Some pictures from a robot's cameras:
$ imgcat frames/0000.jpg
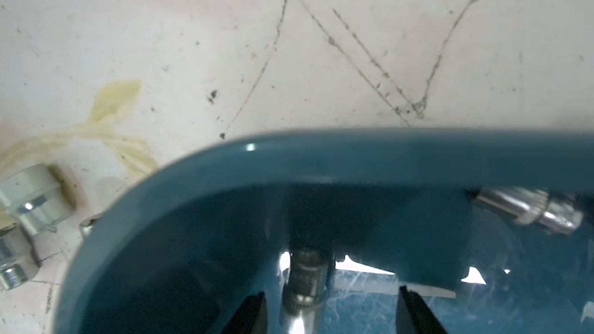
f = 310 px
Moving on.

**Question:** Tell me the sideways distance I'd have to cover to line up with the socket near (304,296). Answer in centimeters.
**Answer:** Left: 0.9cm.

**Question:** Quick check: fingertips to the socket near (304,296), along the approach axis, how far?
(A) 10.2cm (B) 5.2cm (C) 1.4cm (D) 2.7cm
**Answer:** C

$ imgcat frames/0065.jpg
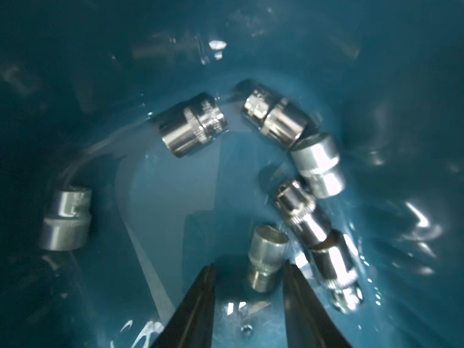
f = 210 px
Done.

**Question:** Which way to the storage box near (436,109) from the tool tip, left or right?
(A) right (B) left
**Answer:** A

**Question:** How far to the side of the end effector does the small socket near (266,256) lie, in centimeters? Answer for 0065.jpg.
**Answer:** Right: 0.7cm.

